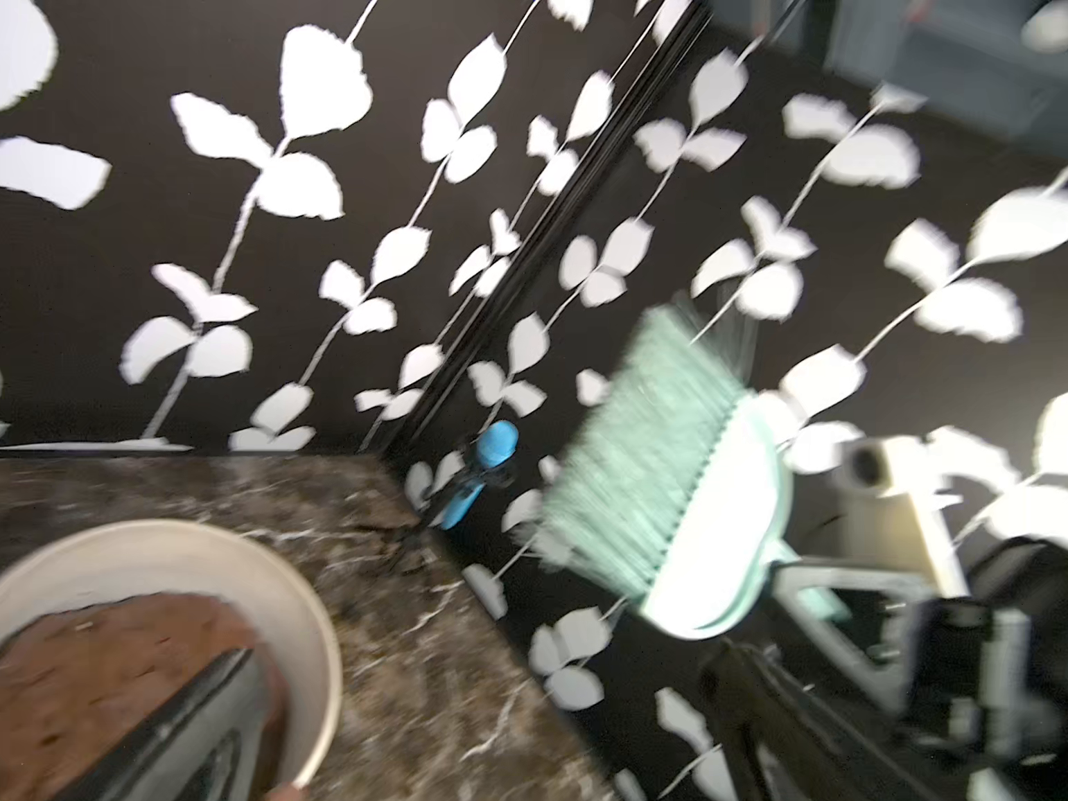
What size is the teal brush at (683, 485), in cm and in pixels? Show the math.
True span: about 12.1 cm
Edges: (621, 595), (741, 383)
Span in pixels = sqrt((741 - 621)^2 + (595 - 383)^2) = 244 px
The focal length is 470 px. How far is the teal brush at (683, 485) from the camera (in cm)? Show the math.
Distance from the camera = focal length * true span / span in pixels = 470 * 12.1 / 244 = 23.3 cm
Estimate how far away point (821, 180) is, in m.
0.692
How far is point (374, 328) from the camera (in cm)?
76.2
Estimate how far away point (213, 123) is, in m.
0.444
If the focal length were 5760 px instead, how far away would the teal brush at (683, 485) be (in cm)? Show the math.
Distance from the camera = focal length * true span / span in pixels = 5760 * 12.1 / 244 = 285.6 cm
